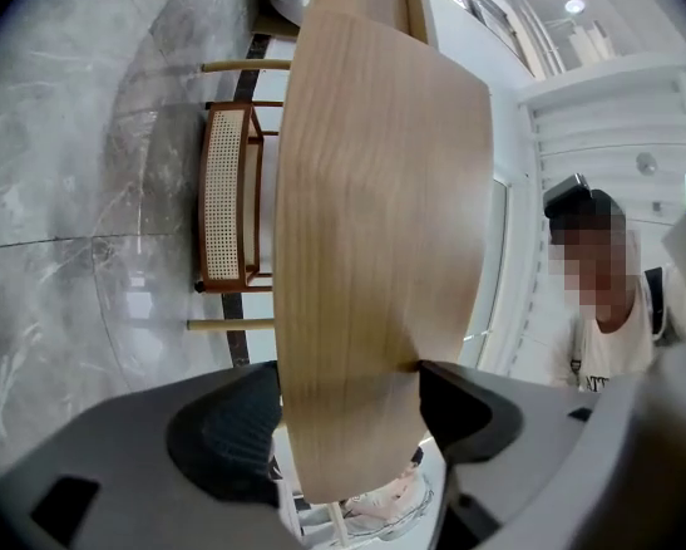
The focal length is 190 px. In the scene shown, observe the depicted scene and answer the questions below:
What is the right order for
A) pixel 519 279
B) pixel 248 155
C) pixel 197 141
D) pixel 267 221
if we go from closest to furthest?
pixel 197 141
pixel 248 155
pixel 267 221
pixel 519 279

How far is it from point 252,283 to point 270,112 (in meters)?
0.857

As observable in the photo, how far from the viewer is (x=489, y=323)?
6.179ft

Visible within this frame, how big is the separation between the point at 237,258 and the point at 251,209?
352 mm

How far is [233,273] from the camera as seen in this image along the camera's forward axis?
62.0cm

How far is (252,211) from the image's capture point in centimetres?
85.0

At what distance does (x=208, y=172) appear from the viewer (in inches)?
20.14

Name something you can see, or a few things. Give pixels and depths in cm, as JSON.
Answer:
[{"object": "rattan bench", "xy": [228, 196], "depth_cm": 55.6}]

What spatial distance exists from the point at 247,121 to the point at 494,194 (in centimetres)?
220.1

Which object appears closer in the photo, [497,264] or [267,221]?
[267,221]

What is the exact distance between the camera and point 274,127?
29.88 inches

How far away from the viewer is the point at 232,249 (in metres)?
0.602

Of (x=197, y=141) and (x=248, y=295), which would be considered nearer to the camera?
(x=197, y=141)

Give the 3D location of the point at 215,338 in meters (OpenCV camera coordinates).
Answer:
(-0.597, 0.297, 0.771)

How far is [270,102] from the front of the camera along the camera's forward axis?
0.511 metres

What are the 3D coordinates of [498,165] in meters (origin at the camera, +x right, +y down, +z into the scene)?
(1.390, -0.987, 1.233)

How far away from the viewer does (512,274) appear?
166.7 cm

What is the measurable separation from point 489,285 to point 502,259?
358 mm
